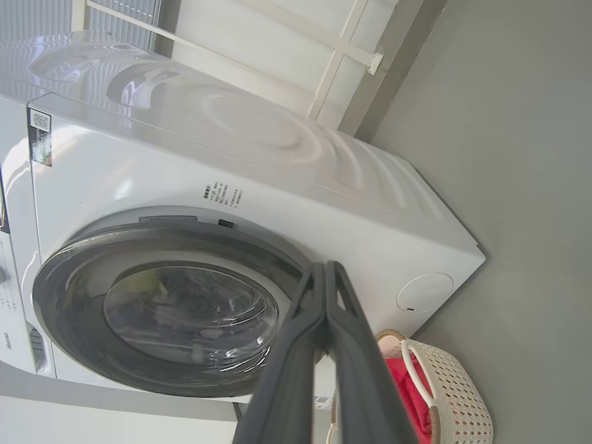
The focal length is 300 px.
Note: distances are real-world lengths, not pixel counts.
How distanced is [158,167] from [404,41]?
88.9 centimetres

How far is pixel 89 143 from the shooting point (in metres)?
0.329

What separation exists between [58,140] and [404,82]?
0.955 m

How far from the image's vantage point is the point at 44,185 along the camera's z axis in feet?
1.156

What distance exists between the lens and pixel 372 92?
1.013m

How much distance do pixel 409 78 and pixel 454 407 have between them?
91.6 cm

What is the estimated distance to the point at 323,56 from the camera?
1.030 m

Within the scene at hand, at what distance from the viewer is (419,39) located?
2.950 feet

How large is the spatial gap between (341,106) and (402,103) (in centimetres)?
27.5

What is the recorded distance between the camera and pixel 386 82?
969 mm

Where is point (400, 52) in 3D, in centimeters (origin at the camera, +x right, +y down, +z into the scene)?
(32.6, -53.0, 92.0)

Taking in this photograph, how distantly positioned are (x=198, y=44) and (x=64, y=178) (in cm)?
84.0

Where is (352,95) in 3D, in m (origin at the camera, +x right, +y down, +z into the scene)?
(0.211, -0.475, 1.123)

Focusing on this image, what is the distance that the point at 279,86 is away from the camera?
42.50 inches

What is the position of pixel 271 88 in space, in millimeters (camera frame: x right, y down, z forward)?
(-89, -476, 1083)

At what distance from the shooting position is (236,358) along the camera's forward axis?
607 mm

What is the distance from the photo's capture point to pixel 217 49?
1.009 meters
